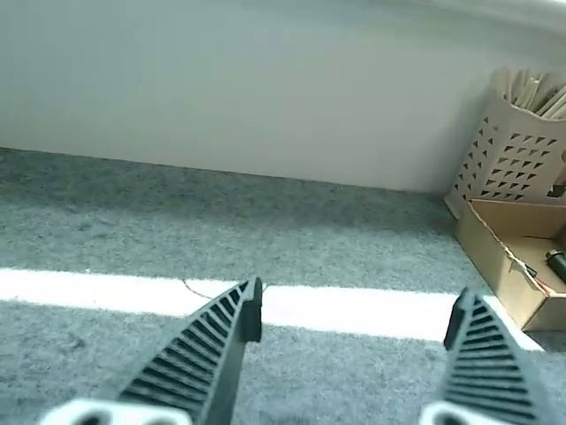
The spot at (332,254) lies at roughly 41.3 centimeters from the camera.
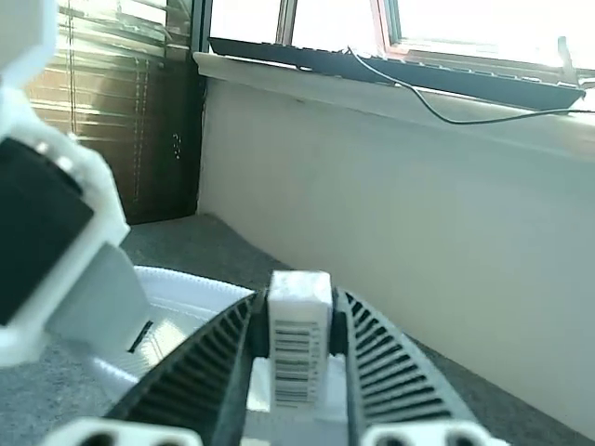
The spot at (198,411) lies at roughly 8.2 centimeters from the camera.
